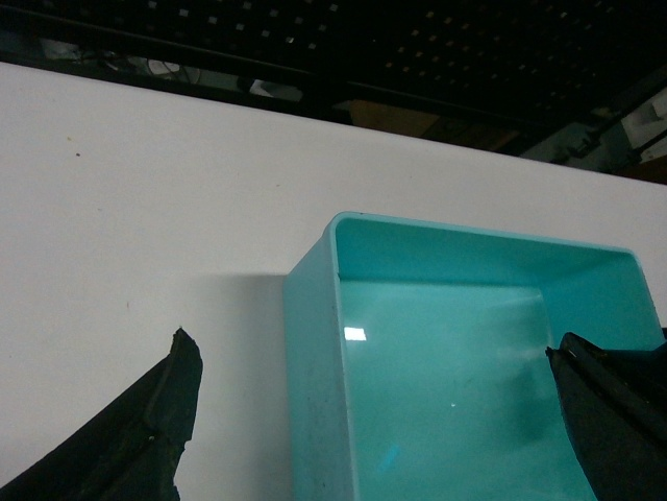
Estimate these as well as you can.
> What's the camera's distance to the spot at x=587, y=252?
Roughly 0.354 m from the viewpoint.
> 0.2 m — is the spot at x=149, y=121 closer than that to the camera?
No.
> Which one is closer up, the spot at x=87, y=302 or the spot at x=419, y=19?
The spot at x=87, y=302 is nearer the lens.
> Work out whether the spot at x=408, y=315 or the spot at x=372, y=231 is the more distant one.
The spot at x=408, y=315, I'd say.
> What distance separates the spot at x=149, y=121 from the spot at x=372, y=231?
Roughly 0.189 m in a straight line.
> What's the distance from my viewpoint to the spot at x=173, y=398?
Maybe 0.086 m.
